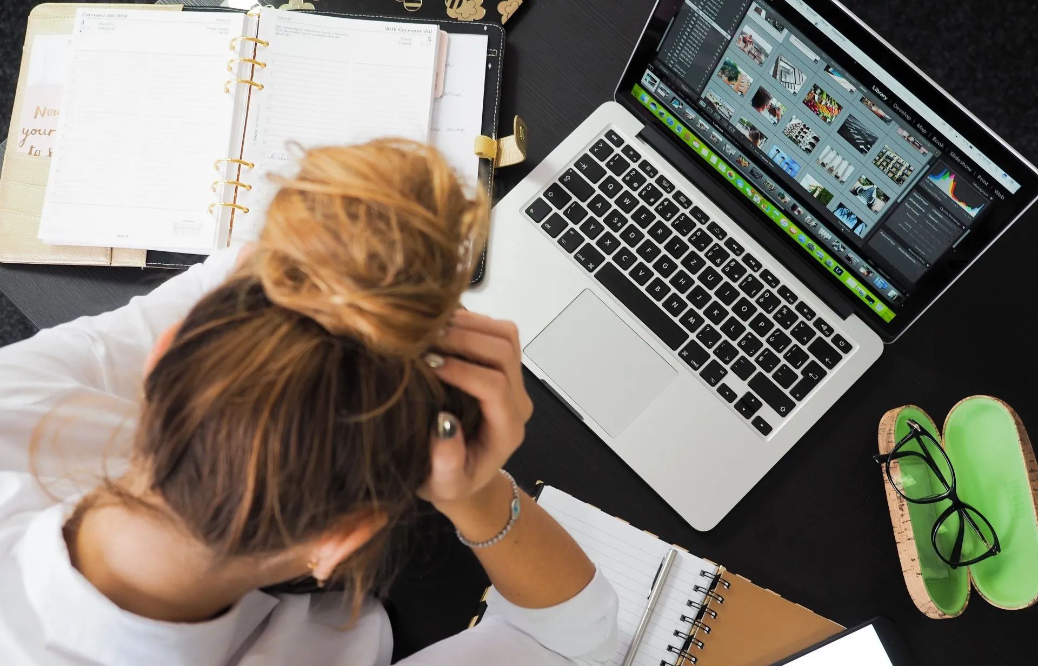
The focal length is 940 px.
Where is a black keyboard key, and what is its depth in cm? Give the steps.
Pixel: (641, 306)
Edges: (599, 268), (682, 344)
Size in the image = √((682 - 599)² + (344 - 268)²) = 113 px
True size ≈ 9.4 cm
Depth = focal length × true size / size in the image = 940 × 9.4 / 113 = 78.2 cm
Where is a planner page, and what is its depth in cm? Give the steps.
Pixel: (142, 130)
Edges: (113, 246), (169, 13)
Size in the image = √((169 - 113)² + (246 - 13)²) = 240 px
True size ≈ 19.9 cm
Depth = focal length × true size / size in the image = 940 × 19.9 / 240 = 77.9 cm
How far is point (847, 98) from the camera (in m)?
0.66
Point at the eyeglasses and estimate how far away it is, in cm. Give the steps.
Pixel: (934, 486)
Edges: (901, 438), (980, 560)
Size in the image = √((980 - 901)² + (560 - 438)²) = 145 px
True size ≈ 11.7 cm
Depth = focal length × true size / size in the image = 940 × 11.7 / 145 = 75.8 cm
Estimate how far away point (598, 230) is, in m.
0.80
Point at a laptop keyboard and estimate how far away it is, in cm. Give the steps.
Pixel: (690, 281)
Edges: (566, 169), (812, 390)
Size in the image = √((812 - 566)² + (390 - 169)²) = 331 px
True size ≈ 27.9 cm
Depth = focal length × true size / size in the image = 940 × 27.9 / 331 = 79.2 cm
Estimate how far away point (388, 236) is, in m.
0.45
